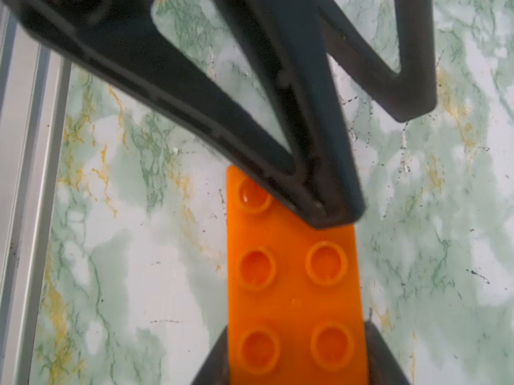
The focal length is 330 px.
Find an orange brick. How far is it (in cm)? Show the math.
Pixel: (288, 306)
Opposite edges: (228, 313), (362, 311)
Size in the image = √((362 - 228)² + (313 - 311)²) = 134 px
Physical size ≈ 3.0 cm
Depth = focal length × physical size / size in the image = 330 × 3.0 / 134 = 7.4 cm
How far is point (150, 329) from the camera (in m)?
0.205
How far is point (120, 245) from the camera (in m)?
0.215
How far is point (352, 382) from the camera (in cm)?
7.2
